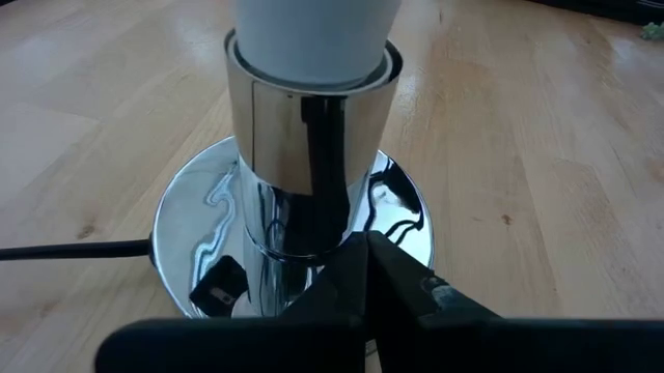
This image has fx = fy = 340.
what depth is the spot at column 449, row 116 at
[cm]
Around 22.5 centimetres.

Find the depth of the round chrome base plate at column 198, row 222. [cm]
The depth is 12.7 centimetres.

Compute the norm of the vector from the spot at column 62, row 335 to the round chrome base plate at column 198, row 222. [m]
Around 0.062 metres, point to point.

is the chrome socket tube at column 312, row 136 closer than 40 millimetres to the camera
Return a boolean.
False

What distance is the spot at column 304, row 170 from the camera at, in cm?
It's about 8.4 centimetres away.

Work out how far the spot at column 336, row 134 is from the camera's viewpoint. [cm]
About 7.8 centimetres from the camera.

